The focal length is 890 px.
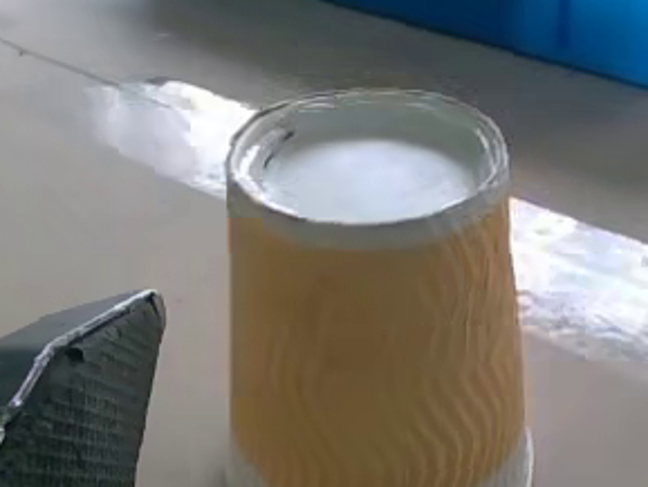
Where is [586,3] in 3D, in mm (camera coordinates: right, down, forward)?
(105, -96, 342)

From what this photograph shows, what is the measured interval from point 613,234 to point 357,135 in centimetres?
12.9

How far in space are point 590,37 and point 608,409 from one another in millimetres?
195

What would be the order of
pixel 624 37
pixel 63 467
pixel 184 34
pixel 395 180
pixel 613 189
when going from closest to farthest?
pixel 63 467 → pixel 395 180 → pixel 613 189 → pixel 624 37 → pixel 184 34

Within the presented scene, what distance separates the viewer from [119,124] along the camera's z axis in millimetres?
350

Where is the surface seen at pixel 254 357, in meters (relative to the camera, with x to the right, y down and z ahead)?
(-0.013, 0.022, 0.174)

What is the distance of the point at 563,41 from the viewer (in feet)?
1.179

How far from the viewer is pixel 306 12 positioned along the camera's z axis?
1.443 ft

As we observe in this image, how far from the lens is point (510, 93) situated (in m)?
0.351

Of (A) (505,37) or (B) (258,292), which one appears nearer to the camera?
(B) (258,292)

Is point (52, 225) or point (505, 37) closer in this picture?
point (52, 225)

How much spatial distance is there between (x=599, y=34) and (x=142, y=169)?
7.37 inches

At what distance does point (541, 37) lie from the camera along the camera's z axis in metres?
0.366

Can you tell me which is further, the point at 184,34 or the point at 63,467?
the point at 184,34

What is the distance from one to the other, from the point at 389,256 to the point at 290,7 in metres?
0.321

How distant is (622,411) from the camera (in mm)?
203

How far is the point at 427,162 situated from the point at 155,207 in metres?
0.159

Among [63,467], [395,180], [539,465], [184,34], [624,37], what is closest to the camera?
[63,467]

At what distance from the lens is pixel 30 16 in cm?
45.7

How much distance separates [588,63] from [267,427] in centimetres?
24.5

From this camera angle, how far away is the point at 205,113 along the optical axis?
356 mm

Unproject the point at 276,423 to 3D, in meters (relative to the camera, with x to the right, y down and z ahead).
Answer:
(-0.009, 0.035, 0.175)

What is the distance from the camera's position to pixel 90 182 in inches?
12.43
